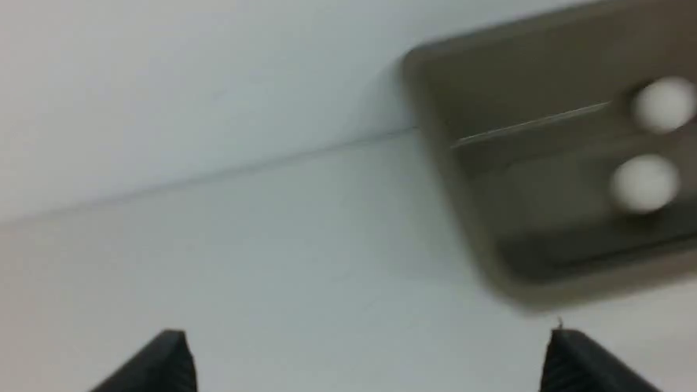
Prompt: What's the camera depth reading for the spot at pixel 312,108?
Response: It's roughly 54.8 centimeters from the lens.

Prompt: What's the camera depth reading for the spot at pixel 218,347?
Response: It's roughly 51.0 centimeters from the lens.

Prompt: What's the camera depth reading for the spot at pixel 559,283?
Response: It's roughly 41.9 centimeters from the lens.

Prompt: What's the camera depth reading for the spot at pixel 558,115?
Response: It's roughly 59.1 centimeters from the lens.

